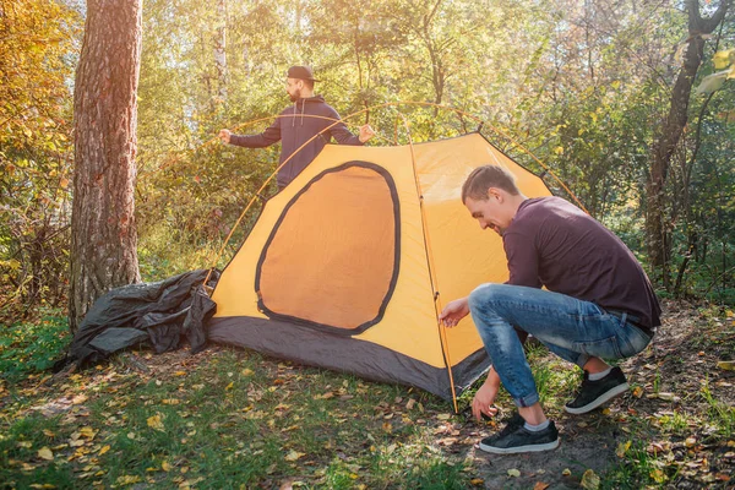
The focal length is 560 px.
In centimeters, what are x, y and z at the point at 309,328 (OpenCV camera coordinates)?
(-38, 55, 366)

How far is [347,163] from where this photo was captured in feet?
12.2

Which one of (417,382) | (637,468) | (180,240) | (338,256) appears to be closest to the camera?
(637,468)

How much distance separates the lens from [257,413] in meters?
3.00

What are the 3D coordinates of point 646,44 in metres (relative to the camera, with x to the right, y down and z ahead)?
(3.12, -2.24, 6.25)

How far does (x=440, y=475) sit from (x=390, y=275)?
1.45m

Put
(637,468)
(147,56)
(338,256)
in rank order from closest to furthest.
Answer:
1. (637,468)
2. (338,256)
3. (147,56)

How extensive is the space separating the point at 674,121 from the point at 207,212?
18.6 feet

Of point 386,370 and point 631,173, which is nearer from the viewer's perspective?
point 386,370

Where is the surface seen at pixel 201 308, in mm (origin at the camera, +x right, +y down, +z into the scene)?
(-1170, 445, 3939)

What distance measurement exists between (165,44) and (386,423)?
13.2 metres

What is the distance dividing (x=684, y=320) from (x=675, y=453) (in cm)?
195

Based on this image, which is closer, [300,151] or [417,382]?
[417,382]

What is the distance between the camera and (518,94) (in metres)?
7.60

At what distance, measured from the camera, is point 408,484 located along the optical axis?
7.55 feet

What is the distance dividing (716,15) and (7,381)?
634 cm

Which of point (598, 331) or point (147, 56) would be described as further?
point (147, 56)

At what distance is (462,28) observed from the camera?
349 inches

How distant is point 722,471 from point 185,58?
16114 mm

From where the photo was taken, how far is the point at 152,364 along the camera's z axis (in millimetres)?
3719

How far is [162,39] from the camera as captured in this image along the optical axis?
13.6m

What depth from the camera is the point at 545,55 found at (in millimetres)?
14820

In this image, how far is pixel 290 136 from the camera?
15.0 feet
